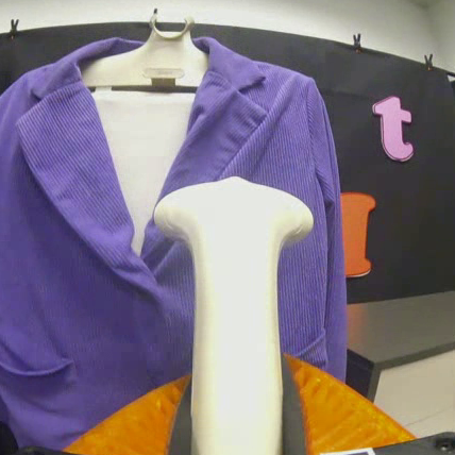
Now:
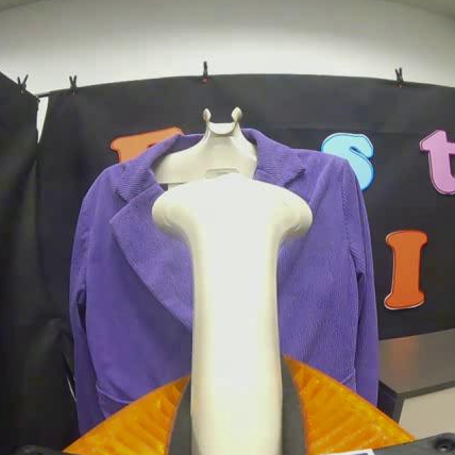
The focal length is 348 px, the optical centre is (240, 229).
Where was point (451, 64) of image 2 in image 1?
[408, 41]
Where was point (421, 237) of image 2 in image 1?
[369, 202]
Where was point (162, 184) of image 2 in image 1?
[90, 86]
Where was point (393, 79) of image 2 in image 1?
[351, 43]
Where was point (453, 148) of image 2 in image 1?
[406, 116]
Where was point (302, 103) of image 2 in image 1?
[251, 55]
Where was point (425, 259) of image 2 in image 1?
[372, 226]
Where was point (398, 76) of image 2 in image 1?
[355, 41]
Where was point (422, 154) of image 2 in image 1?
[374, 118]
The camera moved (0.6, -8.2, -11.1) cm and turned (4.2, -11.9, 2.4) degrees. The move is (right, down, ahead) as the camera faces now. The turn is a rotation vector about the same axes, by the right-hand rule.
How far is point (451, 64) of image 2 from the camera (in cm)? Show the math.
Match in image 1: (408, 41)
Lens distortion: too large to triangulate
Depth ≈ 176.2 cm
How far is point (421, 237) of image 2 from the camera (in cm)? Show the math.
Match in image 1: (369, 202)
Lens distortion: too large to triangulate
Depth ≈ 112.1 cm
